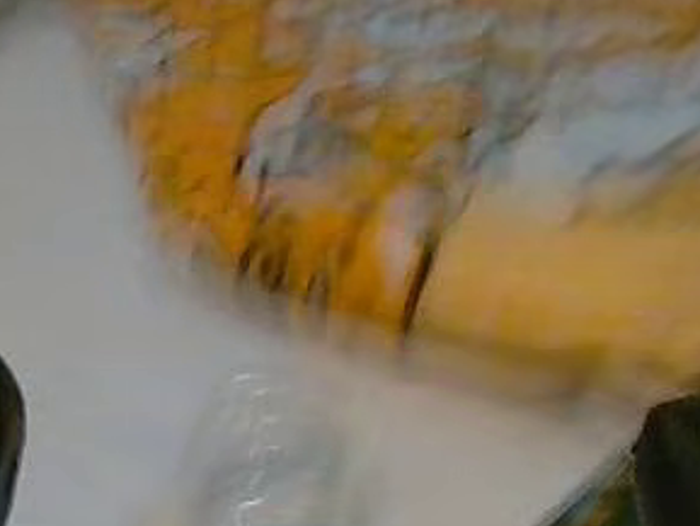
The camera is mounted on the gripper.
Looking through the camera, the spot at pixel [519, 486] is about 13in away.
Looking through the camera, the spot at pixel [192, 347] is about 17in away.
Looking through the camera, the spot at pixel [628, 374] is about 14in away.
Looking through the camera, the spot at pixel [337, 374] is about 16in away.
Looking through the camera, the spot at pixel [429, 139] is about 23in away.
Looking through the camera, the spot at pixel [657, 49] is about 27in away.
